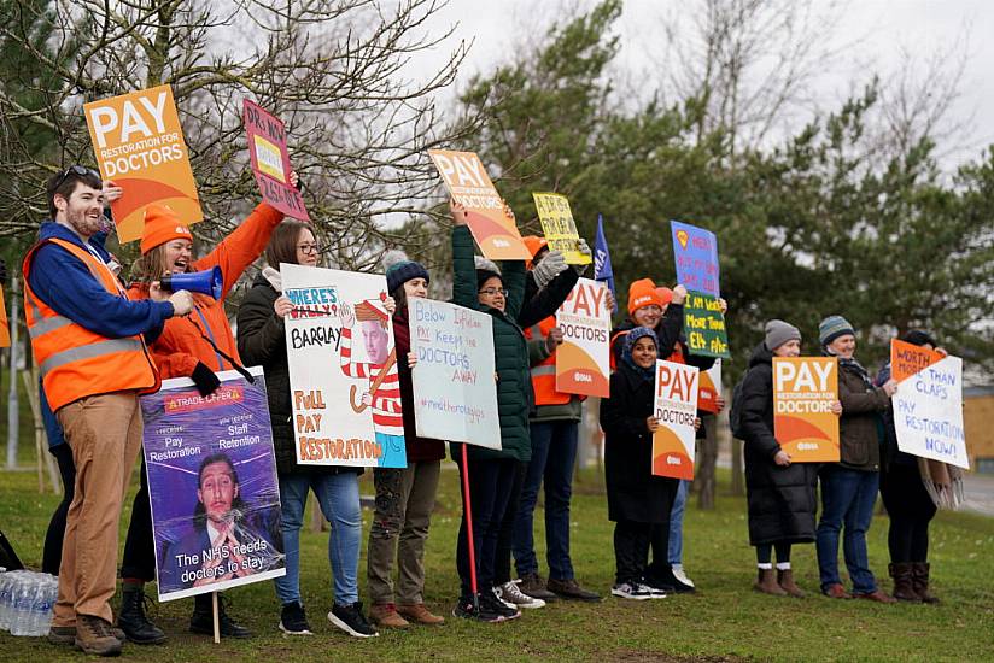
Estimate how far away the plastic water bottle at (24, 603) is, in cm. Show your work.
Edge pixels: (24, 578), (24, 636)
Physical size ~ 28.7 cm
Size in pixels = 636 - 578 = 58 px
Focal length ~ 1270 px
Distance = focal length * physical size / size in pixels = 1270 * 28.7 / 58 = 628.4 cm
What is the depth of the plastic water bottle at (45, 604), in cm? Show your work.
Edge pixels: (48, 573), (42, 636)
Physical size ~ 30.8 cm
Size in pixels = sqrt((48 - 42)**2 + (636 - 573)**2) = 63 px
Distance = focal length * physical size / size in pixels = 1270 * 30.8 / 63 = 620.9 cm
